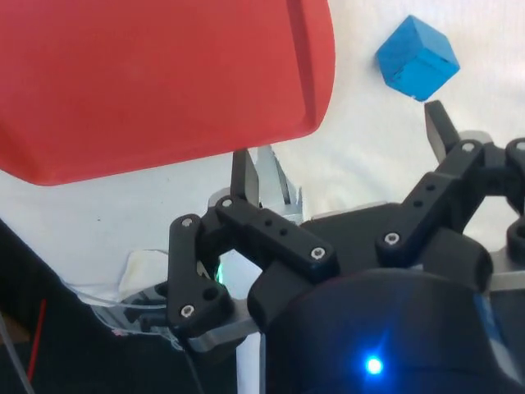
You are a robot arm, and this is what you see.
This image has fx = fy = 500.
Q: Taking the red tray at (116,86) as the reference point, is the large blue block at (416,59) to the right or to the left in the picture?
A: Right
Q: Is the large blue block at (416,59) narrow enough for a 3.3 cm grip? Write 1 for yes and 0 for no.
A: 0
